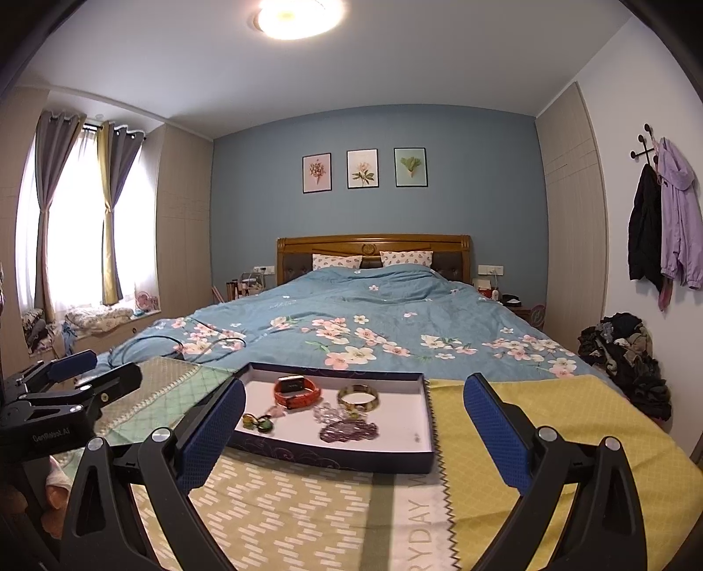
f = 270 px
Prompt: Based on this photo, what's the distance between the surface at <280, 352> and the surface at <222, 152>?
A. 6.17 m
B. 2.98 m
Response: B

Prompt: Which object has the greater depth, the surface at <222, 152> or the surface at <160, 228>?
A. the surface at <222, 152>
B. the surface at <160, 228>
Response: A

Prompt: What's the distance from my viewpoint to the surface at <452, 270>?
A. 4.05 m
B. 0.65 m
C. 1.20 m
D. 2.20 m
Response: D

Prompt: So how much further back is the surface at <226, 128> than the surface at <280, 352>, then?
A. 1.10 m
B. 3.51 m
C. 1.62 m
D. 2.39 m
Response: C

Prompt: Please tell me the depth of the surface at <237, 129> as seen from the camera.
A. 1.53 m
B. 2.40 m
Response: B

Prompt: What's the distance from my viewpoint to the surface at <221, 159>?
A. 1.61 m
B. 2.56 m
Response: B

